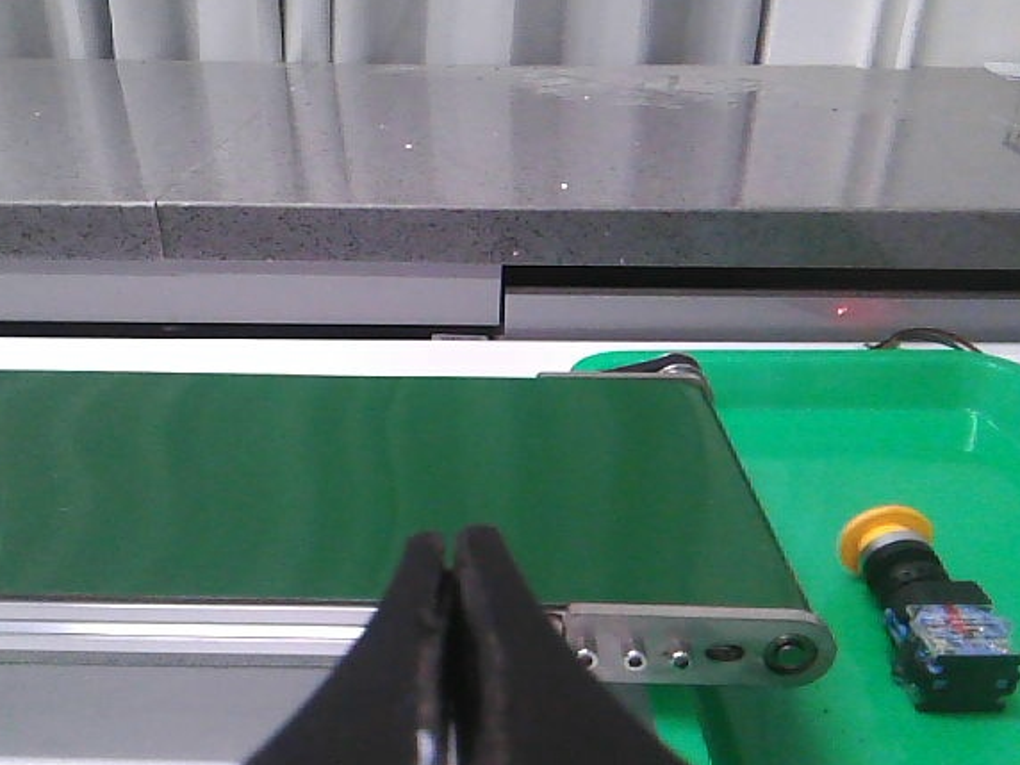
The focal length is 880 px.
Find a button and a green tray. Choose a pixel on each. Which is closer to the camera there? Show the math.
Button: pixel (924, 603), depth ≈ 33.0 cm
Green tray: pixel (885, 435), depth ≈ 49.3 cm
Compare the depths: 33.0 < 49.3
Answer: button
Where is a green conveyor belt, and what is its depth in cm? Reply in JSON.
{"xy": [316, 477], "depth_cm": 33.7}
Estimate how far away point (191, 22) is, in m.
1.092
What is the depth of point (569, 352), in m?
0.590
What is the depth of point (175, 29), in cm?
109.5
